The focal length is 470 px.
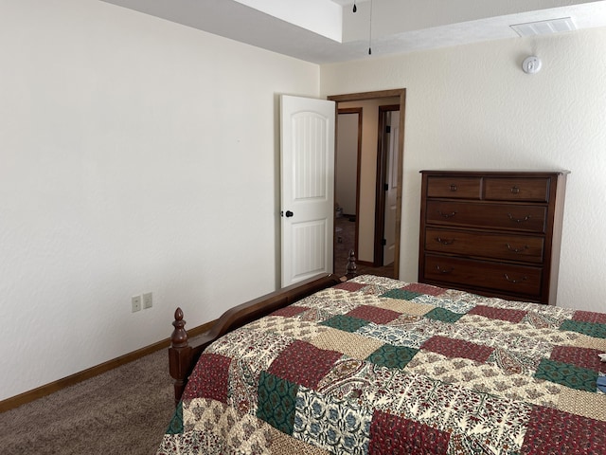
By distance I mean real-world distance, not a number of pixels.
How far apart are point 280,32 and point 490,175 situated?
75.3 inches

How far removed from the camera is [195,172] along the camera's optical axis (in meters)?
3.64

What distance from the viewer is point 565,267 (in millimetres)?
3713

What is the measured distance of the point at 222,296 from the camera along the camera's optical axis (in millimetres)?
4012

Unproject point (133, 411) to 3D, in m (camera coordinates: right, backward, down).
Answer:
(-0.95, -2.63, 1.03)

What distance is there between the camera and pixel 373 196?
584 centimetres

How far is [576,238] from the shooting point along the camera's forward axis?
144 inches

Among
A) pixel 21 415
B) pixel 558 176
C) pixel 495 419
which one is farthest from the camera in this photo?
pixel 558 176

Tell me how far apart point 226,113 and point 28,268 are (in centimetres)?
190

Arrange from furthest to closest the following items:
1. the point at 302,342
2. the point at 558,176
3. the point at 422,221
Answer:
the point at 422,221 > the point at 558,176 > the point at 302,342

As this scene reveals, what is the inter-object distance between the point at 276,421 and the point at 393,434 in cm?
43

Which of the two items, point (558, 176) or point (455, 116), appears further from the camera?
point (455, 116)

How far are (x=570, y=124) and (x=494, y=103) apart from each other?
596mm

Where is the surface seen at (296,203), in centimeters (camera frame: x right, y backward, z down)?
(-6, -452, -23)

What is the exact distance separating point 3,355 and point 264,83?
9.43 feet

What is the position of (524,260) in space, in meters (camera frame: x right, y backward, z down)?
(1.60, -3.39, 0.24)

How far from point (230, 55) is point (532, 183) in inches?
99.0

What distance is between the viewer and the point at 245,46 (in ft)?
13.0

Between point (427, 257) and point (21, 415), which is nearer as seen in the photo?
point (21, 415)

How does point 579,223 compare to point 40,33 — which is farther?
point 579,223

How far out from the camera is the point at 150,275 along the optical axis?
3.38 meters

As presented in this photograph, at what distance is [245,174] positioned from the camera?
4.11 m

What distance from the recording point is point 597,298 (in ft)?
11.9
